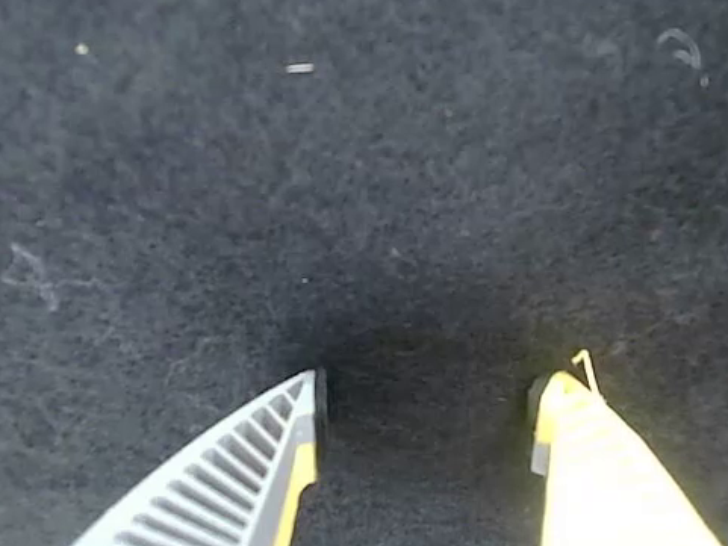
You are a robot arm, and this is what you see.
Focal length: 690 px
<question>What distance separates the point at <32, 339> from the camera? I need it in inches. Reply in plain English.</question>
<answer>It's about 4.3 in away.</answer>
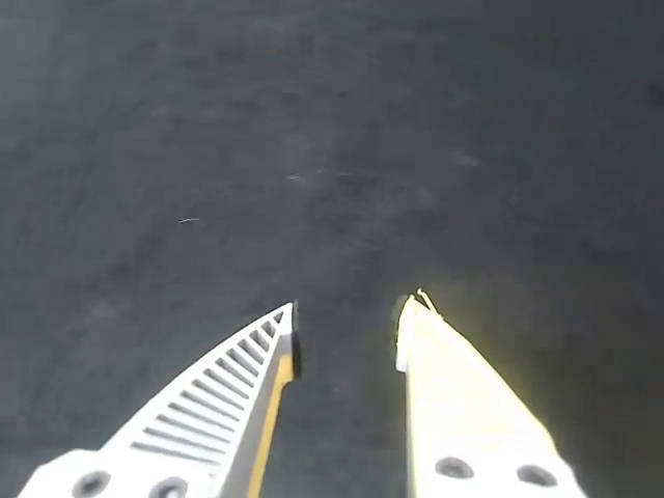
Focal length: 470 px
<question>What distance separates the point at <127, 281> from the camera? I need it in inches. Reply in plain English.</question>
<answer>It's about 7.4 in away.</answer>
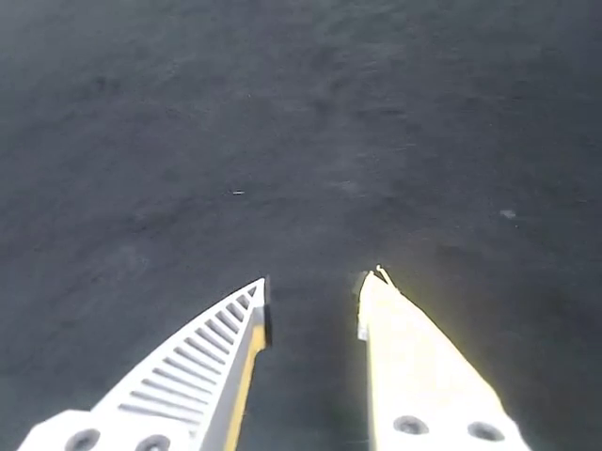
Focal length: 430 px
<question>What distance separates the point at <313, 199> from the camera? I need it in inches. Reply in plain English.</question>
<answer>It's about 7.2 in away.</answer>
